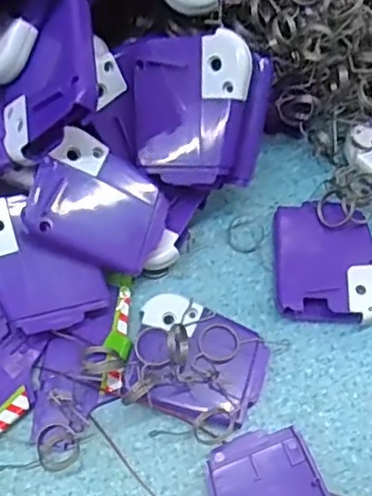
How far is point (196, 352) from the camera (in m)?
0.282
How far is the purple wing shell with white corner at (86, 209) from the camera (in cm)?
28.4
